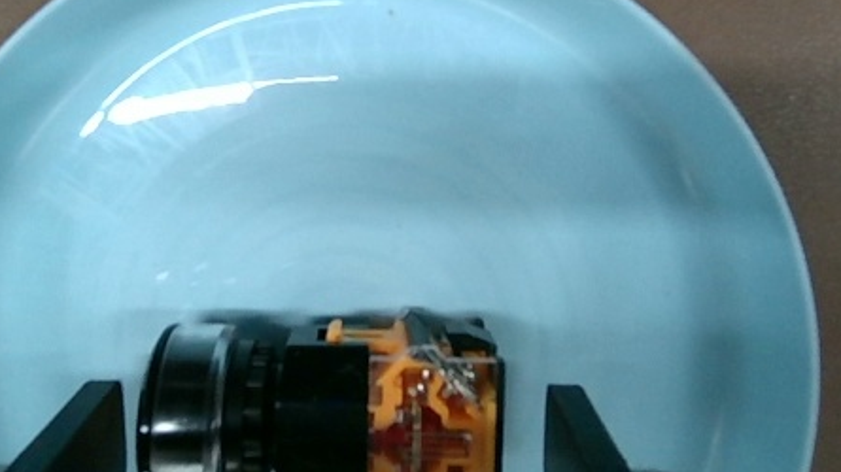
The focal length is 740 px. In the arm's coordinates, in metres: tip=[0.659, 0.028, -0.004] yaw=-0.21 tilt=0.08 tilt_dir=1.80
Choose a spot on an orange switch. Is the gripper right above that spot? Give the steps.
Orange switch: pixel (331, 427)
Going straight down, the gripper lands at: (334, 426)
Offset right in the image ≈ 0.003 m
Offset up in the image ≈ 0.011 m
Image right, in the arm's axes = (cos(yaw), sin(yaw)) = (cos(-0.21), sin(-0.21)) = (0.978, -0.208)
Image up, in the arm's axes = (-sin(yaw), cos(yaw)) = (0.208, 0.978)
Move = offset right · image right + offset up · image up = 0.003 · (0.978, -0.208) + 0.011 · (0.208, 0.978) = (0.005, 0.010) m
Goal = tip + move = (0.659, 0.028) + (0.005, 0.010) = (0.664, 0.038) m
Distance to move = √(0.005² + 0.010²) = 0.011 m
Lined up (within 0.02 m)? 0.011 < 0.02, so yes
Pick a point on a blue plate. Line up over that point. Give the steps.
Blue plate: pixel (335, 46)
Going straight down, the gripper lands at: (334, 426)
Offset right in the image ≈ 0.004 m
Offset up in the image ≈ 0.084 m
Image right, in the arm's axes = (cos(yaw), sin(yaw)) = (cos(-0.21), sin(-0.21)) = (0.978, -0.208)
Image up, in the arm's axes = (-sin(yaw), cos(yaw)) = (0.208, 0.978)
Move = offset right · image right + offset up · image up = 0.004 · (0.978, -0.208) + 0.084 · (0.208, 0.978) = (0.021, 0.081) m
Goal = tip + move = (0.659, 0.028) + (0.021, 0.081) = (0.680, 0.109) m
Distance to move = √(0.021² + 0.081²) = 0.084 m
Lined up already (within 0.02 m)? 0.084 ≥ 0.02, so no
